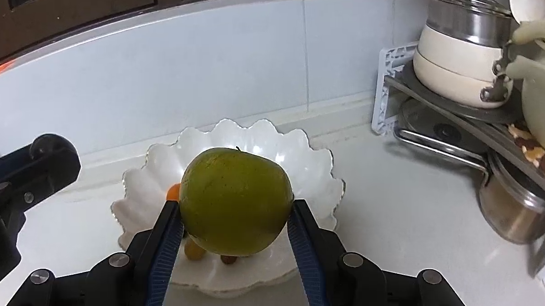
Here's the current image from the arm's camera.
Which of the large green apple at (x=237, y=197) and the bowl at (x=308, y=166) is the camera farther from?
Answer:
The bowl.
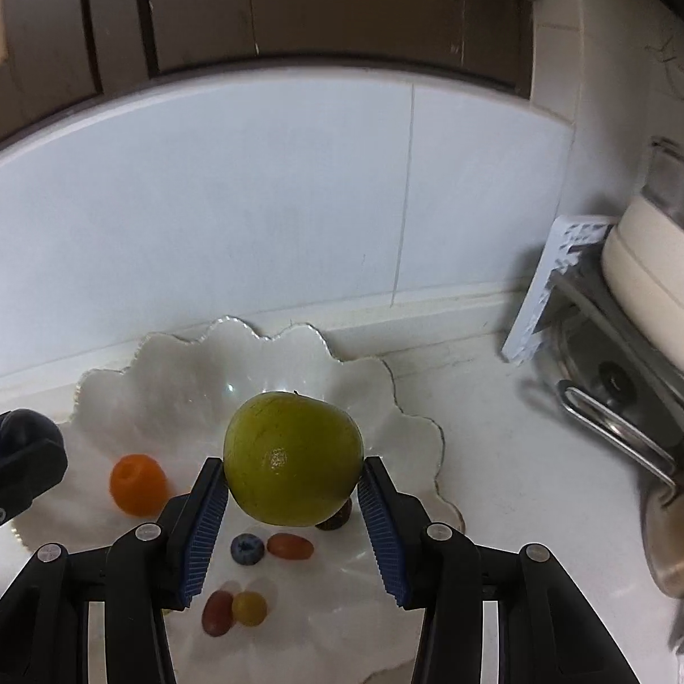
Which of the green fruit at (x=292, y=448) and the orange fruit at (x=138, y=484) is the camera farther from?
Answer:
The orange fruit.
